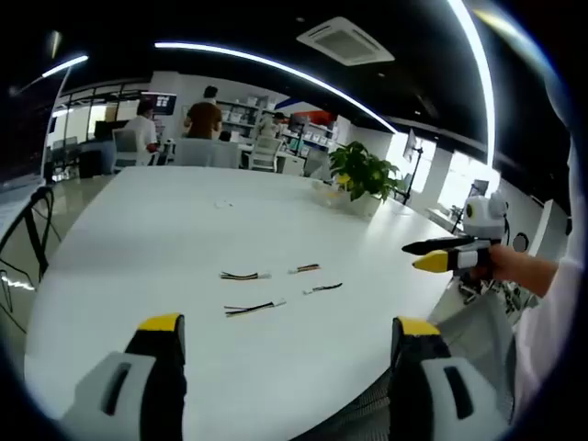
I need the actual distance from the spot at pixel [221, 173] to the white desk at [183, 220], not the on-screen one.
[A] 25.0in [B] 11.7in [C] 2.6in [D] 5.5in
A
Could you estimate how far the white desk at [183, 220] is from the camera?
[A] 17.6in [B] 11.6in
A
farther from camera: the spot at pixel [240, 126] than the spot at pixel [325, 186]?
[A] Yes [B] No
A
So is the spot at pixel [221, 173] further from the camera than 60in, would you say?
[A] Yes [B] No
B
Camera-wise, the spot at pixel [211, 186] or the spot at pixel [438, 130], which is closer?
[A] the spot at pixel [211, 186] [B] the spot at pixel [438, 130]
A
